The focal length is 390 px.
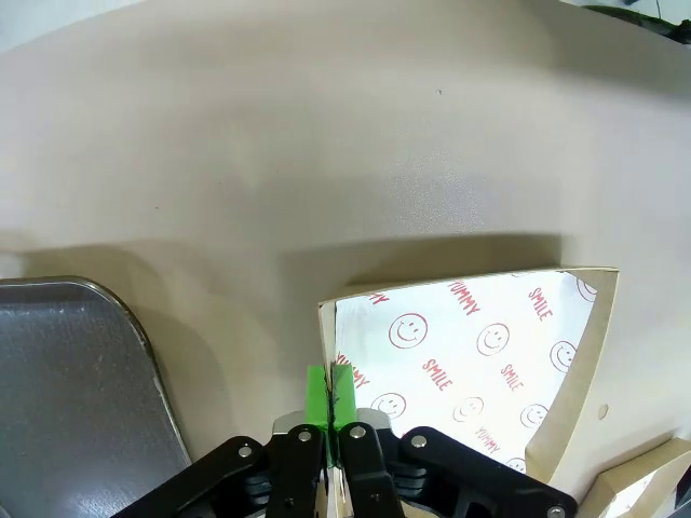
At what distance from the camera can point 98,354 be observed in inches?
6.59

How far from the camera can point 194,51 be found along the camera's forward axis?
134 millimetres

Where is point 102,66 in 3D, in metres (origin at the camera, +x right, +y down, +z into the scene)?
(-0.100, -0.085, 0.130)

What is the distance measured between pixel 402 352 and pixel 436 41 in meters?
0.142

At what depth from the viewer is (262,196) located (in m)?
0.157

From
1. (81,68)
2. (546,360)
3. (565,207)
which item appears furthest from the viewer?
(546,360)

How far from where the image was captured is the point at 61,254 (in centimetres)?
15.4

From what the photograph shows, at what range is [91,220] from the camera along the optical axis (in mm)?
151

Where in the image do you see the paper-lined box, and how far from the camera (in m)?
(474, 356), 0.189 m

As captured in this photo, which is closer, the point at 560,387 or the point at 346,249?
the point at 346,249

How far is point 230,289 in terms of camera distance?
0.554 ft

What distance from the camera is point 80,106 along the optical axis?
13.4 centimetres

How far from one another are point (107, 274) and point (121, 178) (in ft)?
0.150

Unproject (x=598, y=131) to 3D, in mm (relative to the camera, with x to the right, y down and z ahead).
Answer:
(134, -70, 162)

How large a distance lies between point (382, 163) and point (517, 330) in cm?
11.0

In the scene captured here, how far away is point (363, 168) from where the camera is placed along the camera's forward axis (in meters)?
0.158

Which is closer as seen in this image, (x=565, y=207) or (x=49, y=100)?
(x=49, y=100)

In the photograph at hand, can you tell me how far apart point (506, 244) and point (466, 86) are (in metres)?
0.076
